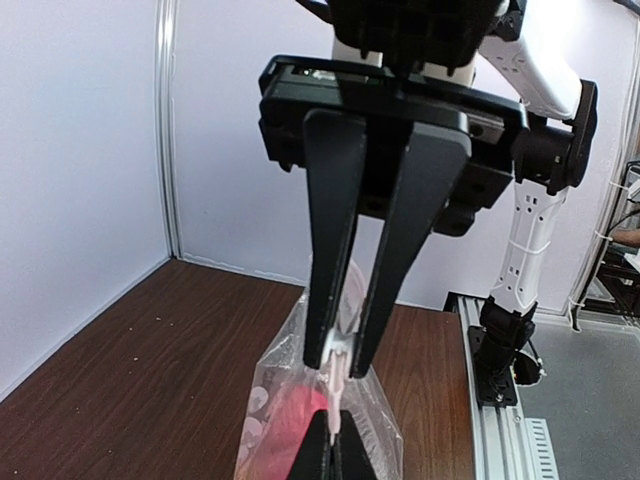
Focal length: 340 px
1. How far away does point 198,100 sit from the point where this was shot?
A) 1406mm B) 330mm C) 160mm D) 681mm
D
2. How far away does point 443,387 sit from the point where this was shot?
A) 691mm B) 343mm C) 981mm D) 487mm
D
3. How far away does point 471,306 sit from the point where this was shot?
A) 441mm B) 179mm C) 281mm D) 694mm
D
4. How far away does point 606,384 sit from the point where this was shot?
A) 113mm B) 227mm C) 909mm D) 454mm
D
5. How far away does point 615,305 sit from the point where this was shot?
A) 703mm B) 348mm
A
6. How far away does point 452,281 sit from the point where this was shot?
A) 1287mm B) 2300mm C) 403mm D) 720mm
D
